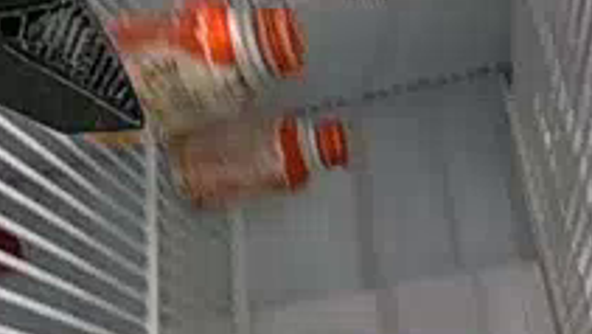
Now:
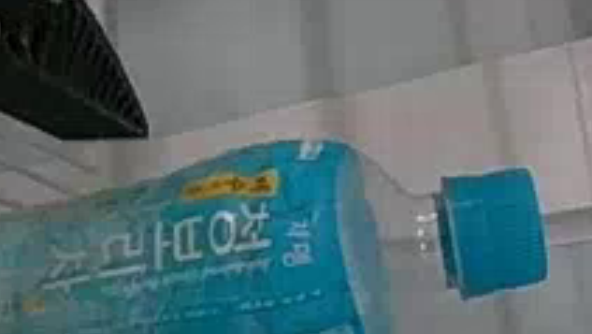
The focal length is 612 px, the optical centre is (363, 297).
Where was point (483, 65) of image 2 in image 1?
[471, 277]
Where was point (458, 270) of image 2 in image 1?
out of view
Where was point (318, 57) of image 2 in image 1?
[373, 264]
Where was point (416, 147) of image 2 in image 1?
[433, 320]
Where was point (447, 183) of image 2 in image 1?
out of view
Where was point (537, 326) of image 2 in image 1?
out of view
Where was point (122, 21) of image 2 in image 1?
[252, 235]
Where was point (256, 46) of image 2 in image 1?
[336, 255]
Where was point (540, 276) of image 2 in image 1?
out of view
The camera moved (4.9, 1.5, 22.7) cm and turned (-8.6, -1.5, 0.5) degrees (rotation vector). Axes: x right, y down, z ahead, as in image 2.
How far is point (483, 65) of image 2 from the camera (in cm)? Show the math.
Same point in image 1: (471, 277)
Lens distortion: small
With the camera's turn undone = (471, 277) rotated by (8.6, 1.5, -0.5) degrees = (489, 182)
Shift in y = 182 − 65 = 117 px
Pixels from centre = 182 − 297 = -115 px
Depth = (focal length × move down − pixels from centre × move ahead) / shift = (612 × 1.5 − (-115) × 22.7) / 117 = (918 − (-2610.5)) / 117 = 3528.5 / 117 = 30.2 cm
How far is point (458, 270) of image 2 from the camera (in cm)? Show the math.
Same point in image 1: out of view, so can't triangulate
Depth by eye ≈ 15.1 cm
